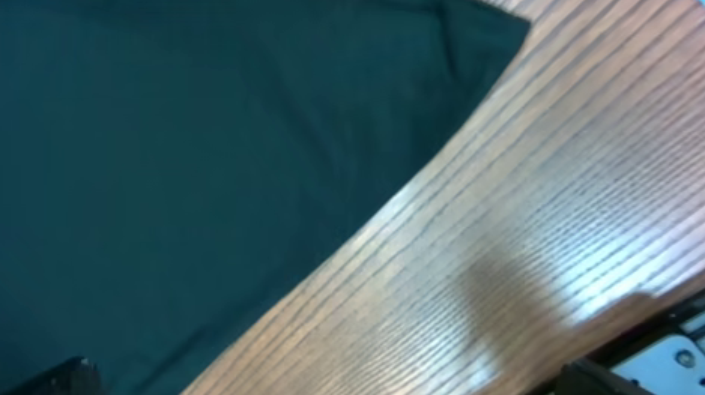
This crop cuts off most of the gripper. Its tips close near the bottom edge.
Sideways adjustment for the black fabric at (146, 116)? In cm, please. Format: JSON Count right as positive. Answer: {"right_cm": -12.8}
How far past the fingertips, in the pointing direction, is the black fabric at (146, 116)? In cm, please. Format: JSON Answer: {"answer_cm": 26.2}
